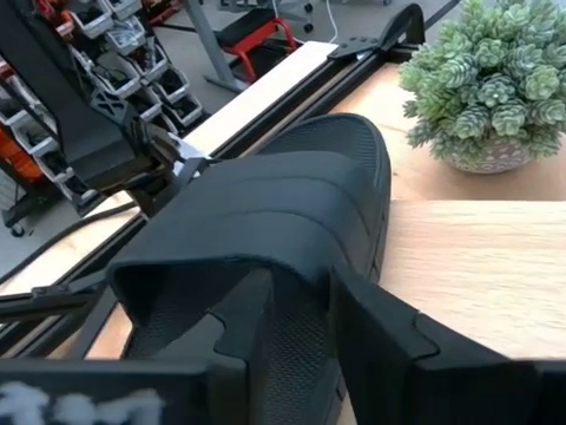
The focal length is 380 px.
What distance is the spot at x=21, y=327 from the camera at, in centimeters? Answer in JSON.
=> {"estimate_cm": 40.5}
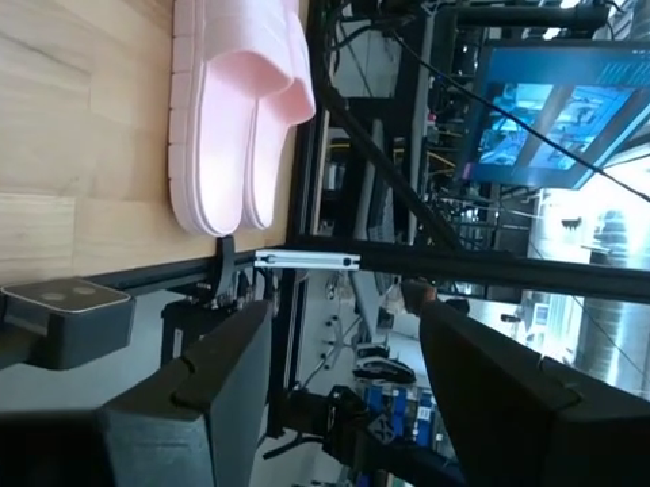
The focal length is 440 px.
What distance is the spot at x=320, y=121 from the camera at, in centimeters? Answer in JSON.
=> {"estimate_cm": 63.6}
